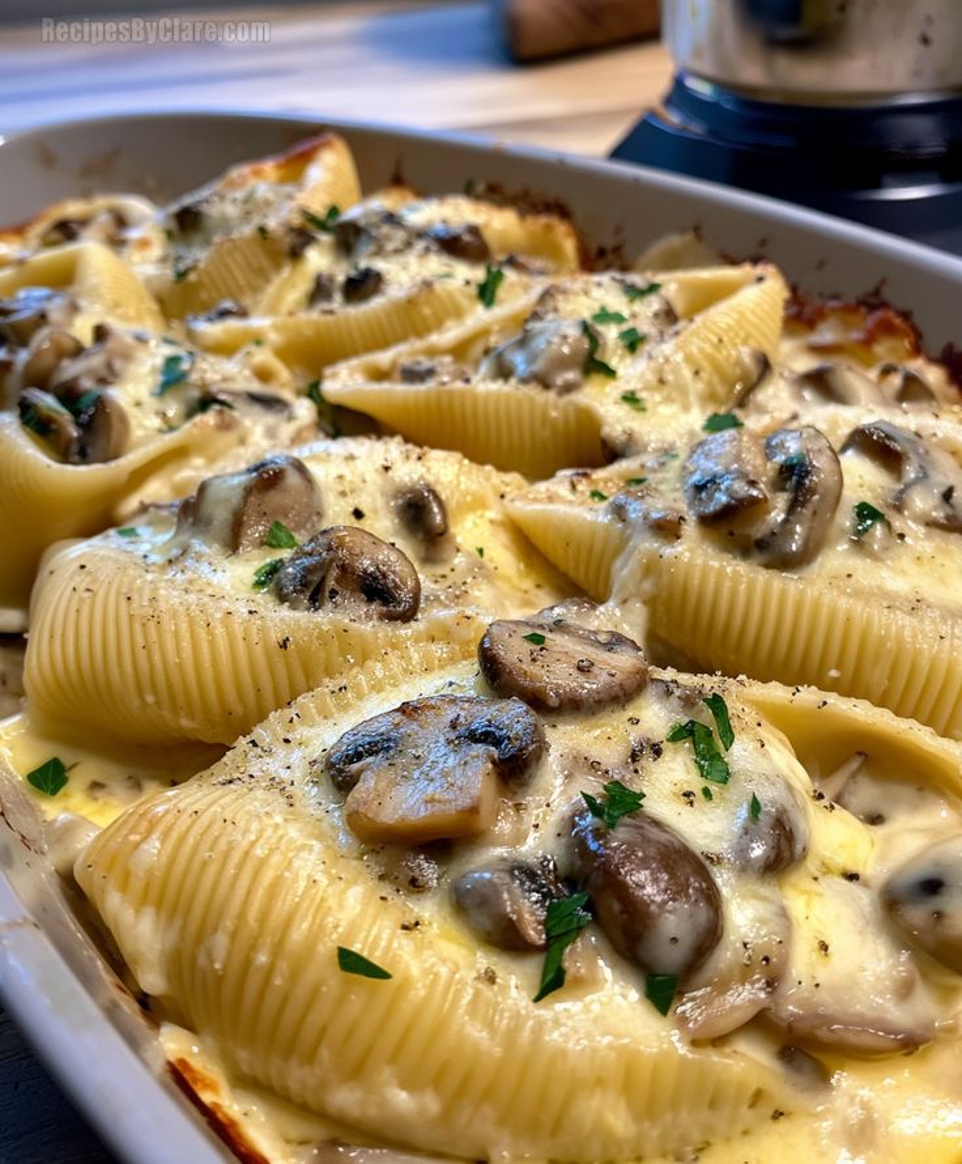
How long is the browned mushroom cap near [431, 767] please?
20 millimeters
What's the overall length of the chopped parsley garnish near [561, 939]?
10 millimeters
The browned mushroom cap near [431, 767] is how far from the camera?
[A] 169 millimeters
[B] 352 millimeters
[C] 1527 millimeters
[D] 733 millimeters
[A] 169 millimeters
